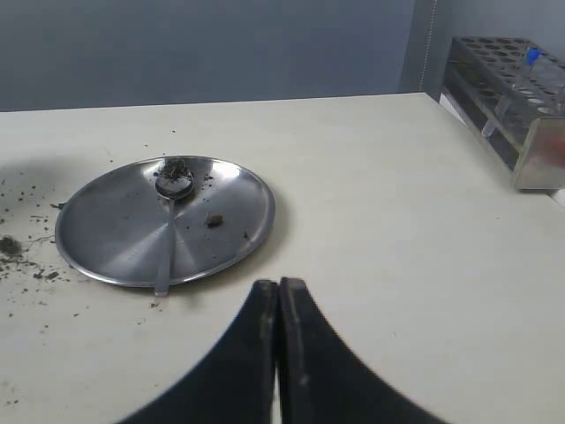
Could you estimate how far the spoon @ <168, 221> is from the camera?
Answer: 43.0 cm
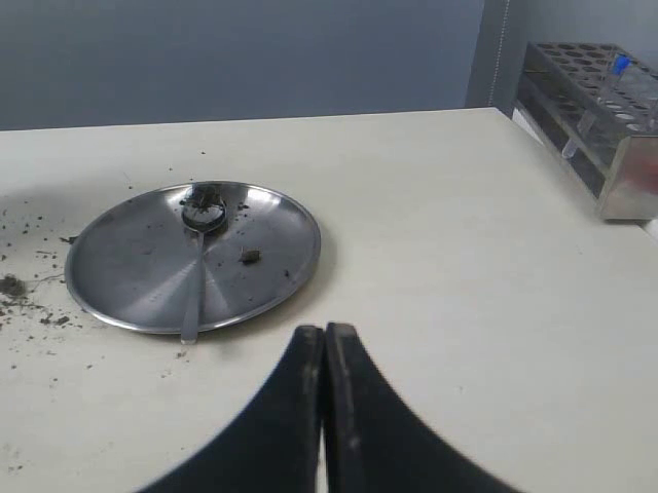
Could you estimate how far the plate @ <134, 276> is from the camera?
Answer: 40.8 cm
